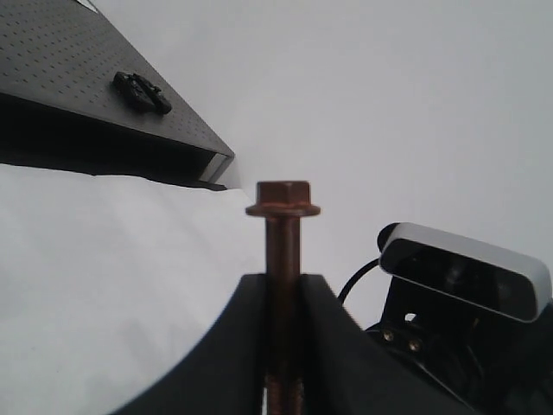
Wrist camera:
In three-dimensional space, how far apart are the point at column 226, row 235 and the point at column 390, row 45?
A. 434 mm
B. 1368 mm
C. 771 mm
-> A
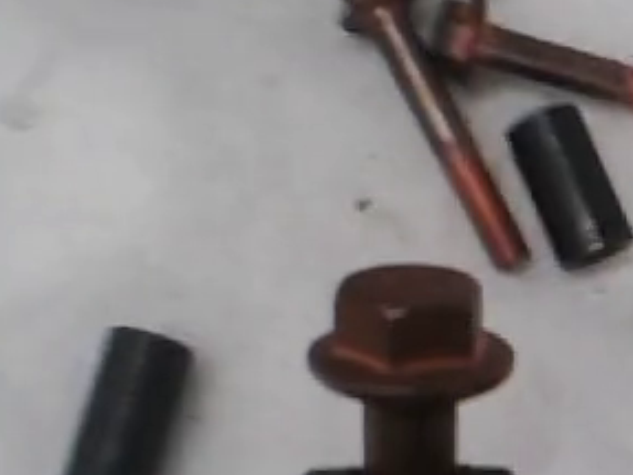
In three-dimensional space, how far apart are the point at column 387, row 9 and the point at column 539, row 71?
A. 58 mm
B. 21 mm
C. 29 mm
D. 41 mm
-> D
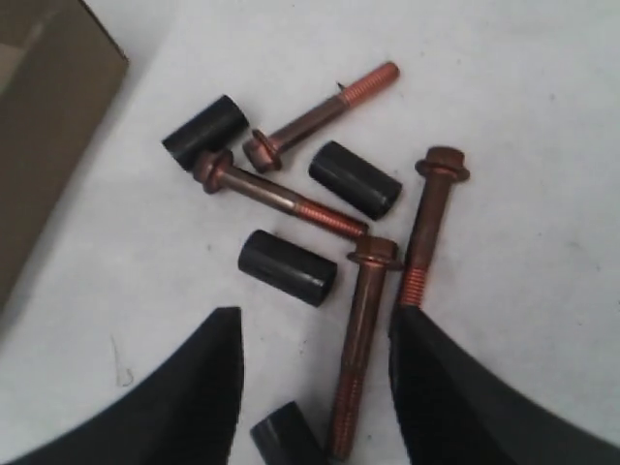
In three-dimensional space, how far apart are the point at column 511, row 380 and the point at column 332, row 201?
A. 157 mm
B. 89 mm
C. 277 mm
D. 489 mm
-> B
